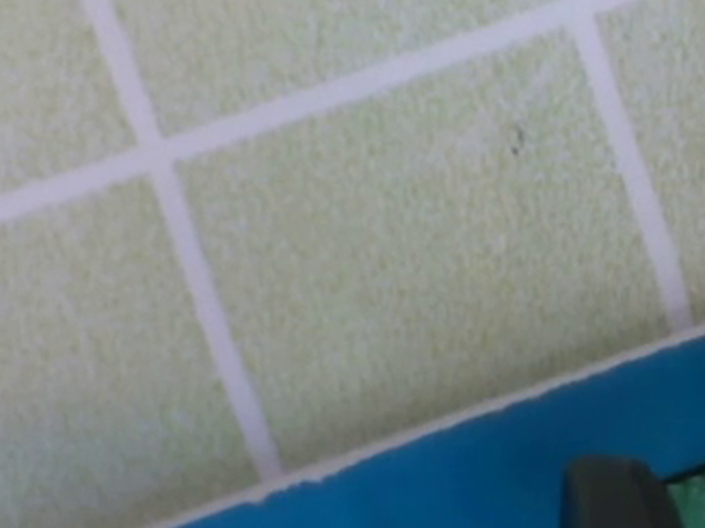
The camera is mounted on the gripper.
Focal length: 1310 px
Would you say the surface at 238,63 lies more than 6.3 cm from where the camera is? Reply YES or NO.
YES
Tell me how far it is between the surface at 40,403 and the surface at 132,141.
3.0 cm
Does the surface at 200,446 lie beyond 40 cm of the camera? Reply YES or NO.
NO
